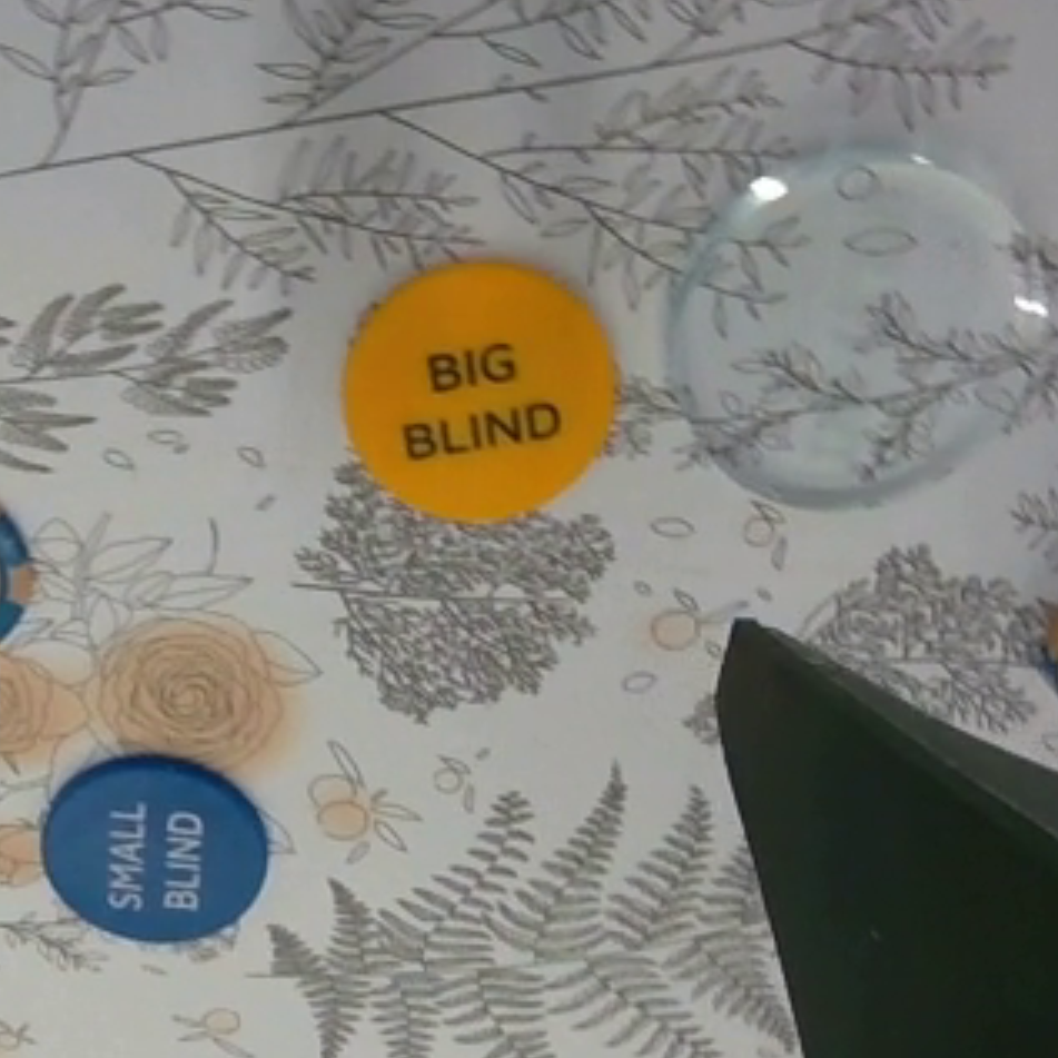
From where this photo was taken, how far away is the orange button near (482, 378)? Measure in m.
0.233 metres, roughly.
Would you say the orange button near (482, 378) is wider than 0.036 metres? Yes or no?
Yes.
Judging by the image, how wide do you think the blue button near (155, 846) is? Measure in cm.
My estimate is 4.8 centimetres.
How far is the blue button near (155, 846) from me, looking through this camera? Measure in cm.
About 27.8 centimetres.
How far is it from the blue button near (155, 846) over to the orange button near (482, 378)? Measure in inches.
Somewhere around 4.9 inches.
